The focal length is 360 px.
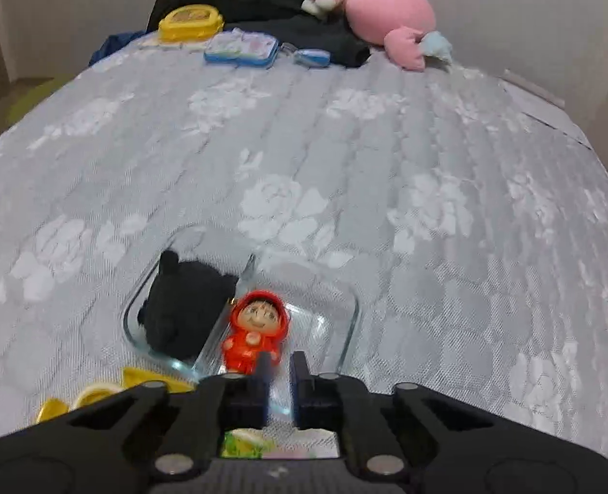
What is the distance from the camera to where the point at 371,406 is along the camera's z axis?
0.081 m

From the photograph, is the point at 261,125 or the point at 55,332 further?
the point at 261,125

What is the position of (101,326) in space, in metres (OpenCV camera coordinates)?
(-0.195, 0.074, 0.302)

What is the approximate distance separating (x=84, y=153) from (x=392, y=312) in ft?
1.569

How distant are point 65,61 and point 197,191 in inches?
67.61

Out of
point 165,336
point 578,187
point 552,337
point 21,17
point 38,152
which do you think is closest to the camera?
point 165,336

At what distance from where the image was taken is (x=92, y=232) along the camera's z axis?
0.368 metres

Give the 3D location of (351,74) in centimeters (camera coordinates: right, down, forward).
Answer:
(11.1, -39.0, 74.0)

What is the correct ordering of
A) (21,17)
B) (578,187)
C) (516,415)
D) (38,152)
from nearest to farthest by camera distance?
(516,415), (38,152), (578,187), (21,17)

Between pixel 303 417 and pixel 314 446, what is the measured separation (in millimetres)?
213

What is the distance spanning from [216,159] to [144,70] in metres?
0.368

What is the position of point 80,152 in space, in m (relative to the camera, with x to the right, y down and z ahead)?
(-0.332, -0.150, 0.453)

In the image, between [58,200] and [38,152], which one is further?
[38,152]

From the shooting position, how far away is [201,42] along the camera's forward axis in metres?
0.736

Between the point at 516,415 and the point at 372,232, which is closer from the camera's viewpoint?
the point at 516,415

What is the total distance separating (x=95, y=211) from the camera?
388 mm

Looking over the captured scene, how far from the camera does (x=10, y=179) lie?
40.1 cm

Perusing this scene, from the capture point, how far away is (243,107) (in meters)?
0.574

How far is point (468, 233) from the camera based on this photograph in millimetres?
466

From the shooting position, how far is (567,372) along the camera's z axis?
34.6 cm

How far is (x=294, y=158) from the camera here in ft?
1.654

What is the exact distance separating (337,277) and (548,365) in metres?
0.291

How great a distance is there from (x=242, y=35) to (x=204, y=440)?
826 millimetres
